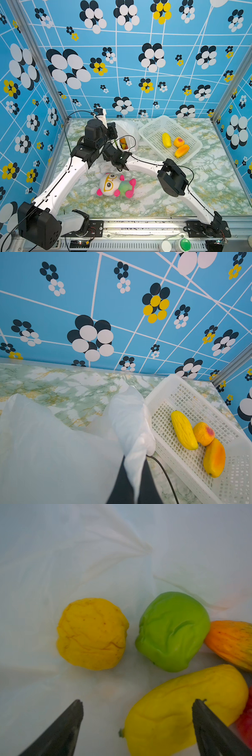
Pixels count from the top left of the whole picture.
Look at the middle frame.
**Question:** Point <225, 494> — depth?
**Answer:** 401 mm

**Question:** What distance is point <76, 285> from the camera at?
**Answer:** 359 mm

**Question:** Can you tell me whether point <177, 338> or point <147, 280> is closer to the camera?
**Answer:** point <147, 280>

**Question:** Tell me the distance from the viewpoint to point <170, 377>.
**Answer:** 508 mm

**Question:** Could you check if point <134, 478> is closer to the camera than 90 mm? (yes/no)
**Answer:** yes

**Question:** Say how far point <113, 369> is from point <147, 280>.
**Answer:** 340 mm

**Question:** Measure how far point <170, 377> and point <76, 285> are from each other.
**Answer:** 394 mm

